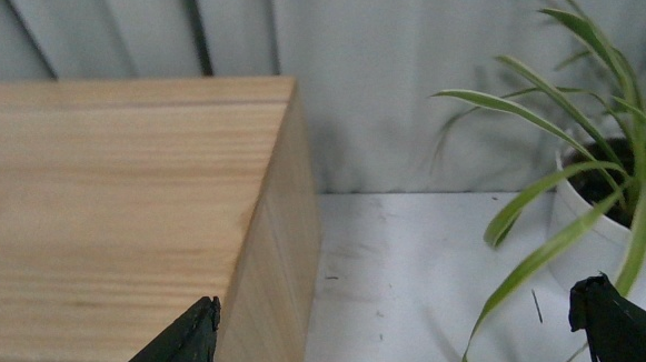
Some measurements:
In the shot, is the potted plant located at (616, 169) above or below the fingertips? The potted plant located at (616, 169) appears above the fingertips in the shot.
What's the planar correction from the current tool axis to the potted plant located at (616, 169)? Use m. Move 0.216 metres to the right and 0.090 metres down.
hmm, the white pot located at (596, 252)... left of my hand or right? Right for the white pot located at (596, 252).
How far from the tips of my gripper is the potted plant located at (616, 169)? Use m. Approximately 0.344 metres.
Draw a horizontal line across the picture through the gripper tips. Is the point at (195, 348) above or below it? In the picture, the point at (195, 348) is below the gripper tips.
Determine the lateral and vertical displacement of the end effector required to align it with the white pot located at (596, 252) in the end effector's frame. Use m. To line the gripper up with the white pot located at (596, 252) in its own frame, it should move 0.206 metres to the right and 0.156 metres down.
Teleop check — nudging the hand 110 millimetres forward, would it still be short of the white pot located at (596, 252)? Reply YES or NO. YES
